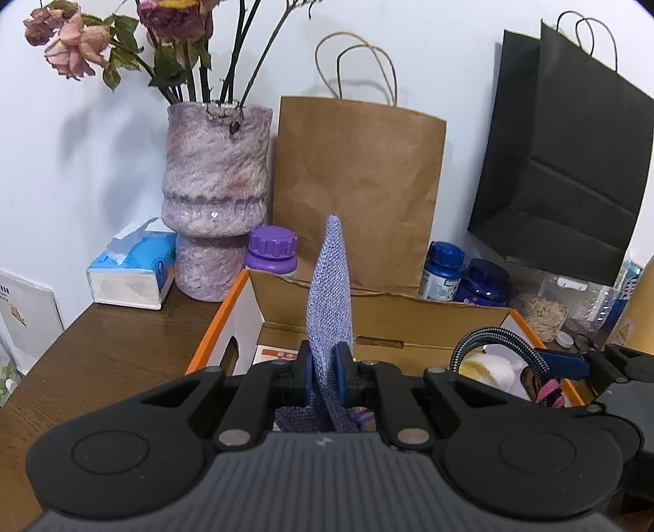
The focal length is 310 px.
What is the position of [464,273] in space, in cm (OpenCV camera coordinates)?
(21.1, 0.1, 42.8)

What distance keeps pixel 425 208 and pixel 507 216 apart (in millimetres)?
106

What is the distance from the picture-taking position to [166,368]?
0.854 feet

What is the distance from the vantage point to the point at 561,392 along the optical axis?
0.500ft

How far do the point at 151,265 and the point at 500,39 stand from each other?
0.570 metres

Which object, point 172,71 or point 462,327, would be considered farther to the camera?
point 462,327

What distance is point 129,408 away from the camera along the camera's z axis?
0.060 m

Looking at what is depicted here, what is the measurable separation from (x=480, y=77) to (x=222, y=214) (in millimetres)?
395

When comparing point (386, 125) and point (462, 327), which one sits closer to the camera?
point (386, 125)

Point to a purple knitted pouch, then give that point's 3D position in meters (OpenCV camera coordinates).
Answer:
(330, 287), at (0.003, 0.007, 0.150)

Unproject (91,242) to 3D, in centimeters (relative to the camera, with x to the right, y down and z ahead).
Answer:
(-45.3, -5.9, 46.3)

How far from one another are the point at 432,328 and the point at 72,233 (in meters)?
0.663

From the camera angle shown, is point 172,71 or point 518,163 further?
point 518,163

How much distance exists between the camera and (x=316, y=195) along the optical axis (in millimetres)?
353

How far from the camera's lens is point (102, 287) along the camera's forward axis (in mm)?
304

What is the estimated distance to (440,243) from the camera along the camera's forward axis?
1.341ft

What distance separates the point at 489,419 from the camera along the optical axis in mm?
60

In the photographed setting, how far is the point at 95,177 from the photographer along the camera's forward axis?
407mm
